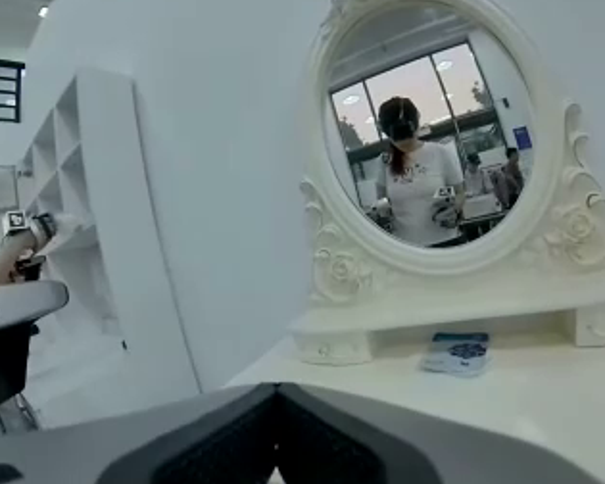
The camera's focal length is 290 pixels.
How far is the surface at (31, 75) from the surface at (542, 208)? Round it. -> 373 centimeters.
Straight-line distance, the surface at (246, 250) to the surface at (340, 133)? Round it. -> 44 centimeters.
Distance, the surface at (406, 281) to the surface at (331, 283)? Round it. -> 18 centimeters.
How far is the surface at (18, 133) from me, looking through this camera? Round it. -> 212 centimeters.
